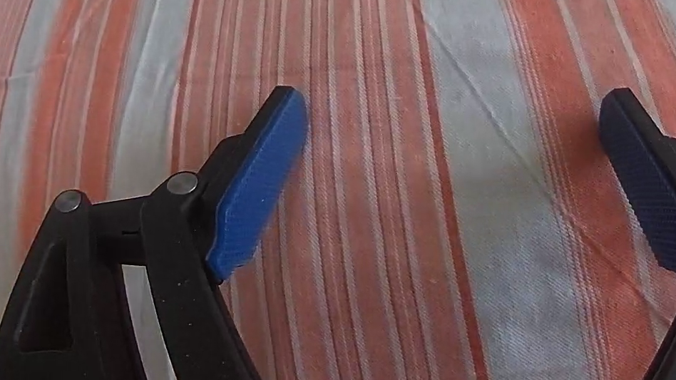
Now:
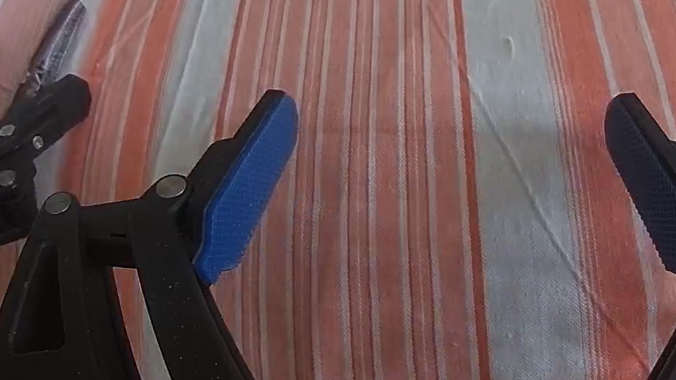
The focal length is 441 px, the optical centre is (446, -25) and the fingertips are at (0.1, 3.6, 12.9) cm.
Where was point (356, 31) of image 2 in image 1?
out of view
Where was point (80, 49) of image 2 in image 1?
[47, 30]
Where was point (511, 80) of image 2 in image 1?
[464, 12]
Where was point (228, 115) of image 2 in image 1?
[191, 70]
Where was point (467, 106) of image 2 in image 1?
[423, 38]
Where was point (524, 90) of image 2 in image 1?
[477, 20]
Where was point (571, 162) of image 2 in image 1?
[531, 84]
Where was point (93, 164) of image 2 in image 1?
[60, 133]
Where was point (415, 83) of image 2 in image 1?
[370, 20]
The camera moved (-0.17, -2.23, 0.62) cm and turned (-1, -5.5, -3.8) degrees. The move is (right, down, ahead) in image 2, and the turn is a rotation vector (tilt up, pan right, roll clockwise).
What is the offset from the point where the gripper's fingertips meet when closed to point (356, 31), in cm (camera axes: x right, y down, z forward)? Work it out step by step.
Match in image 1: out of view, so can't triangulate
Depth ≈ 14.6 cm
Right of the camera = (x − centre x) × depth / focal length = (356 − 446) × 14.6 / 441 = -3.0 cm
Down from the camera = (y − centre y) × depth / focal length = (31 − (-25)) × 14.6 / 441 = 1.9 cm
From the fingertips = (right, down, depth) − fingertips = (-3.0, 1.9, 14.6) − (0.1, 3.6, 12.9) = (-3.1, -1.7, 1.7) cm
Is that point where the fingertips would close? no
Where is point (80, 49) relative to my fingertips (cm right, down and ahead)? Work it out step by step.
Match in image 1: (47, 30)
Lens distortion: too large to triangulate
Depth ≈ 14.3 cm
Right of the camera ≈ -16.2 cm
Down from the camera ≈ 3.3 cm
From the fingertips = (right, down, depth) − fingertips = (-16.2, 3.3, 14.3) − (0.1, 3.6, 12.9) = (-16.3, -0.3, 1.4) cm
Is that point where the fingertips would close? no
